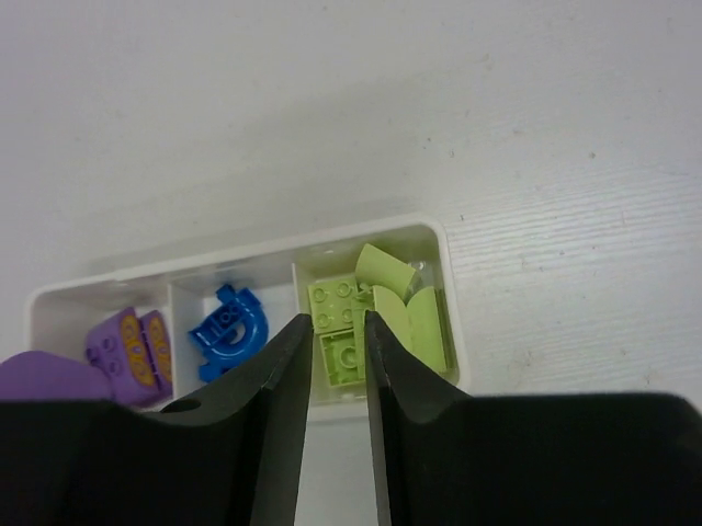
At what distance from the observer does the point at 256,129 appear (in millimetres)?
334

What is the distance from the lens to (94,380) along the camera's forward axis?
0.901ft

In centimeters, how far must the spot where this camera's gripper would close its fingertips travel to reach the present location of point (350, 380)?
10.8

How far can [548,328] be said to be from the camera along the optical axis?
0.259m

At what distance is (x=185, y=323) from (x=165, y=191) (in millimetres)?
119

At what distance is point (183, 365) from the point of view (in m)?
0.285

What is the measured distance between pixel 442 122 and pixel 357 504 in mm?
257

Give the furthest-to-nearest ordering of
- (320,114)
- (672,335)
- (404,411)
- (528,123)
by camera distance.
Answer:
(320,114)
(528,123)
(672,335)
(404,411)

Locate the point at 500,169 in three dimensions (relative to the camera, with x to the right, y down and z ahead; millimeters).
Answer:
(96, -63, 281)

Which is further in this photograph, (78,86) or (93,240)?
(78,86)

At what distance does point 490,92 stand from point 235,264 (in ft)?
0.667

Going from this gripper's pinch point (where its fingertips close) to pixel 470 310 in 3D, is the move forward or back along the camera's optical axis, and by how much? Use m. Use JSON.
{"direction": "forward", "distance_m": 0.124}

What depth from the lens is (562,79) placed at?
0.280 metres

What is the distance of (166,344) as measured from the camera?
0.314 meters

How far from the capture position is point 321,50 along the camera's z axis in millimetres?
331

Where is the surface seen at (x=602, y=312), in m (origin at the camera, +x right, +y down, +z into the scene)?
(0.147, 0.028, 0.253)

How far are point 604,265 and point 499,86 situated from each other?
0.136 m

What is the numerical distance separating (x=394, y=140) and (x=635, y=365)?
205 mm

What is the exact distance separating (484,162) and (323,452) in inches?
8.56

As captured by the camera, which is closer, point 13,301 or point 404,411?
point 404,411

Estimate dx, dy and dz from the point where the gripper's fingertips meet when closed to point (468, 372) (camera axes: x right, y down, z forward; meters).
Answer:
(0.061, 0.032, 0.060)

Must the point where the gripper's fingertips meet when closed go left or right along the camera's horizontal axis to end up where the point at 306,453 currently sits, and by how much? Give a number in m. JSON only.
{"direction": "left", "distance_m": 0.026}

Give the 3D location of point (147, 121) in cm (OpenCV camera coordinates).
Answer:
(-17.4, -12.3, 36.3)

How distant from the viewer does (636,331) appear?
0.811 ft

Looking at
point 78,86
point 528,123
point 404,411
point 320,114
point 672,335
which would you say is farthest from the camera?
point 78,86

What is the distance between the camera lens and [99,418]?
0.034 m

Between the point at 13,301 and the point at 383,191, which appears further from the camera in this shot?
the point at 13,301
